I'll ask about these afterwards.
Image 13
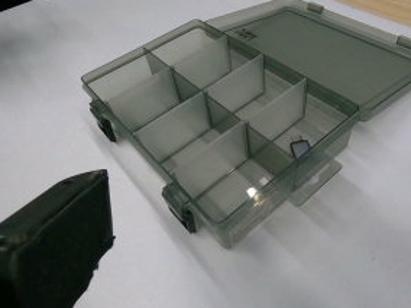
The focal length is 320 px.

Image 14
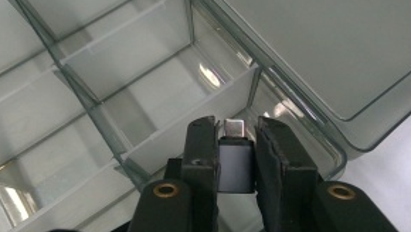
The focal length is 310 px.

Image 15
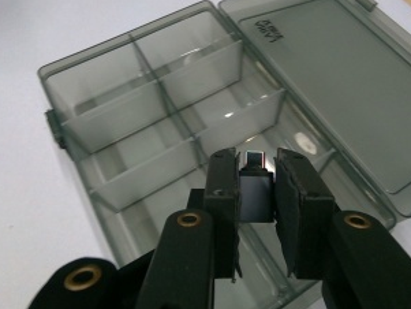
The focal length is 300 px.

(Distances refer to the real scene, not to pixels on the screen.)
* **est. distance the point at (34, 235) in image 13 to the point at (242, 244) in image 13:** 163 mm.
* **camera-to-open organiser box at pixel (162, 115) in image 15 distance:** 220 mm.
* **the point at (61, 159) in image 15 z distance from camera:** 220 mm.
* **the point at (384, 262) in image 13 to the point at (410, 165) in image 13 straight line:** 80 mm.
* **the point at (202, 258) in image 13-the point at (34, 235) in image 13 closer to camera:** The point at (34, 235) in image 13.
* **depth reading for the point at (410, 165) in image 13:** 219 mm.
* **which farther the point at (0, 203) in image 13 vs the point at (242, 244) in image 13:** The point at (0, 203) in image 13.
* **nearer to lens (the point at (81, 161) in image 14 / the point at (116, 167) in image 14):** The point at (116, 167) in image 14.
